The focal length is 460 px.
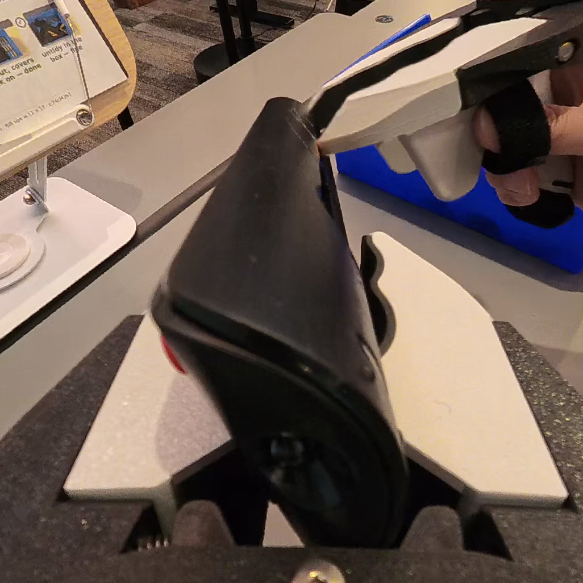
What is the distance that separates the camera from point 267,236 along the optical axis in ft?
0.202

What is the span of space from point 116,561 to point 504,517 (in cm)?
4.8

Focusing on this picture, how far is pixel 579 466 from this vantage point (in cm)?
6.5

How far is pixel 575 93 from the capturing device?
0.185 meters

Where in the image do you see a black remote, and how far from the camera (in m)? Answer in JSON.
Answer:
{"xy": [279, 288], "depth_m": 0.053}

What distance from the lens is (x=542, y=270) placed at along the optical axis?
1.311 ft

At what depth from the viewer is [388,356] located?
0.085 metres

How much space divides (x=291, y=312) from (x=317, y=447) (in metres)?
0.016

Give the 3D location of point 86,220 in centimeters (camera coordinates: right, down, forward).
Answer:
(-21.0, -7.6, 48.8)

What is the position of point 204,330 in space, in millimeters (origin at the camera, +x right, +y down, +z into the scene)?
(-8, 4, 46)

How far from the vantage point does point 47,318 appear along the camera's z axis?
41.7 centimetres

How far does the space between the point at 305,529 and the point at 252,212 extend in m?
0.045

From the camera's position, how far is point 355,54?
2.260 feet

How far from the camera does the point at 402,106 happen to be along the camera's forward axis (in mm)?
159
